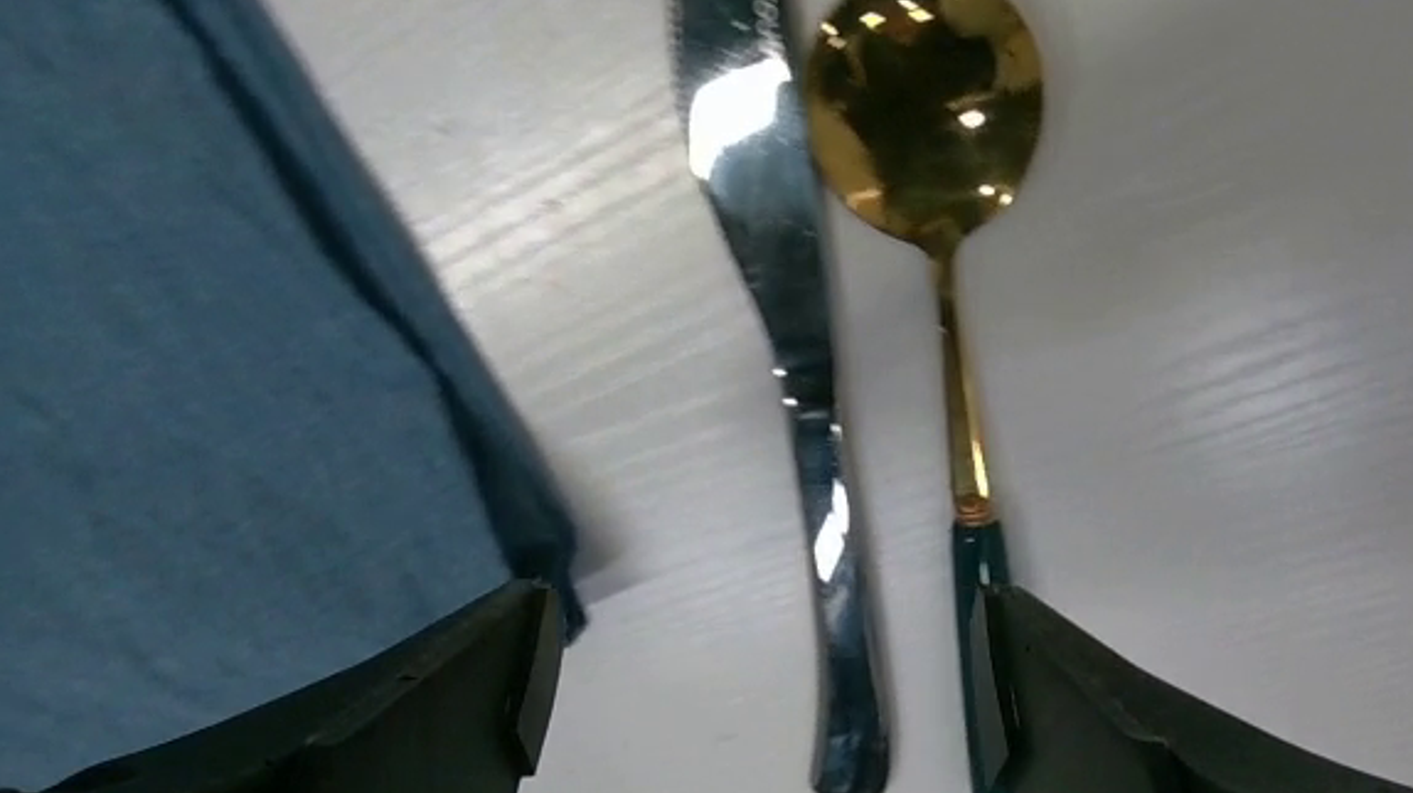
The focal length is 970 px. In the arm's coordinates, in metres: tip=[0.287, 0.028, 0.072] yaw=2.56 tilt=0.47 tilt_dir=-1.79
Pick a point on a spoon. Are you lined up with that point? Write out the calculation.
Spoon: at (921, 72)
Going straight down, the gripper lands at: (823, 458)
Gap right in the picture ≈ 0.017 m
Gap up in the picture ≈ 0.075 m
Picture right, in the arm's axes = (cos(yaw), sin(yaw)) = (cos(2.56), sin(2.56)) = (-0.836, 0.549)
Picture up, in the arm's axes = (-sin(yaw), cos(yaw)) = (-0.549, -0.836)
Move = gap right × picture right + gap up × picture up = 0.017 × (-0.836, 0.549) + 0.075 × (-0.549, -0.836) = (-0.055, -0.053) m
Target = tip + move = (0.287, 0.028) + (-0.055, -0.053) = (0.232, -0.025) m
Distance to move = √((-0.055)² + (-0.053)²) = 0.076 m
Lined up (within 0.02 m)? 0.076 ≥ 0.02, so no
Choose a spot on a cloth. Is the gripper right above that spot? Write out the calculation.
Cloth: at (267, 466)
Going straight down, the gripper lands at: (823, 458)
Gap right in the picture ≈ -0.123 m
Gap up in the picture ≈ -0.007 m
Picture right, in the arm's axes = (cos(yaw), sin(yaw)) = (cos(2.56), sin(2.56)) = (-0.836, 0.549)
Picture up, in the arm's axes = (-sin(yaw), cos(yaw)) = (-0.549, -0.836)
Move = gap right × picture right + gap up × picture up = -0.123 × (-0.836, 0.549) + (-0.007) × (-0.549, -0.836) = (0.107, -0.062) m
Target = tip + move = (0.287, 0.028) + (0.107, -0.062) = (0.394, -0.034) m
Distance to move = √(0.107² + (-0.062)²) = 0.124 m
Lined up (within 0.02 m)? 0.124 ≥ 0.02, so no
